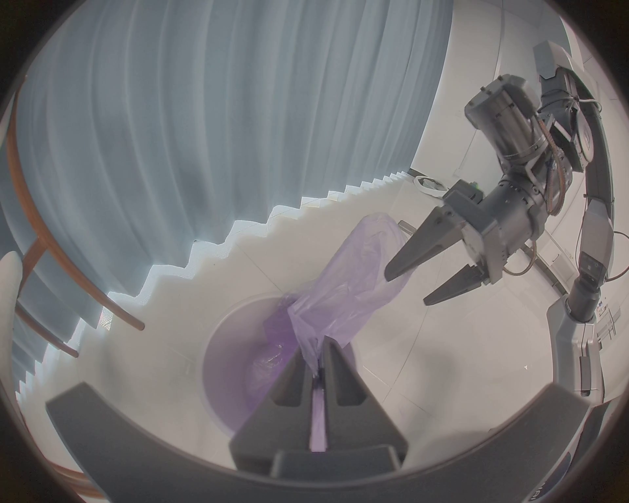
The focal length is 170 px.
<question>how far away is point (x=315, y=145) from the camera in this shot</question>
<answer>around 27.3 in</answer>
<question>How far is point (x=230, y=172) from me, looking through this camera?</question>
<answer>around 20.4 in</answer>
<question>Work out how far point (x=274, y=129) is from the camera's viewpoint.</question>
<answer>around 19.8 in</answer>
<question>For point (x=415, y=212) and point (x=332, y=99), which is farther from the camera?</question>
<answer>point (x=415, y=212)</answer>
